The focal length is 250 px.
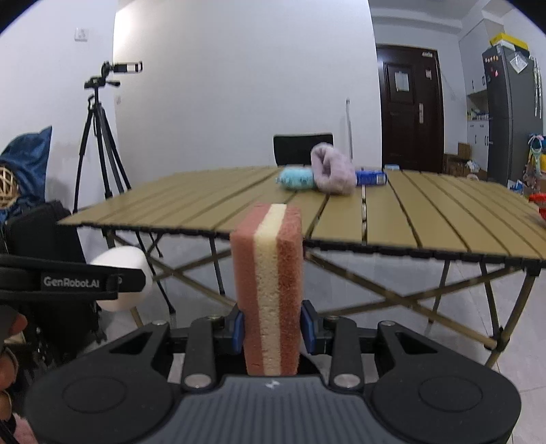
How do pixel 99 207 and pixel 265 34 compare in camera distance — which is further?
pixel 265 34

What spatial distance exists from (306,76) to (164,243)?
1.598 m

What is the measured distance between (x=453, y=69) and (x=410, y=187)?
4.304 meters

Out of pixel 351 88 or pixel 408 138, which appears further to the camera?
pixel 408 138

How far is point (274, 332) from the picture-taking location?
0.388 ft

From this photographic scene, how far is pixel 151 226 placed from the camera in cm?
34.6

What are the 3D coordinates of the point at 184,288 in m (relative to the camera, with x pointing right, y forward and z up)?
(-0.402, 1.085, -0.189)

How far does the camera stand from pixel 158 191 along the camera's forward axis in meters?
0.620

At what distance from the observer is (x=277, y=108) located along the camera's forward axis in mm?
1786

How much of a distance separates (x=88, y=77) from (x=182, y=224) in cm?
134.3

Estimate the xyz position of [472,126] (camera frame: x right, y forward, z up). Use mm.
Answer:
(3081, 2688, 1857)

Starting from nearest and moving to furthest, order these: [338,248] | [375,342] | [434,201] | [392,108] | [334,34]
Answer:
[375,342]
[338,248]
[434,201]
[334,34]
[392,108]

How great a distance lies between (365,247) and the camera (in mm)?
241

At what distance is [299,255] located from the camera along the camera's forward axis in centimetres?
11.2

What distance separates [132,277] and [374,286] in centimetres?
28.4

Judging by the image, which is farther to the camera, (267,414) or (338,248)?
(338,248)

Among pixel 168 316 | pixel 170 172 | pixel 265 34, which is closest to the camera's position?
pixel 168 316

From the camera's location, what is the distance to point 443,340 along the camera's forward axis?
0.660m

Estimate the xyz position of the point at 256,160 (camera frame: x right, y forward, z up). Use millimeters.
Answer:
(-144, 2029, 722)

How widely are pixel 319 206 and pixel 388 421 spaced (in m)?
0.336

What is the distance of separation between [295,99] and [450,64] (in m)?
3.333

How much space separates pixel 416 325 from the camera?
75.0 centimetres

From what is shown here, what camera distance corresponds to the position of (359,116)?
1.621 m
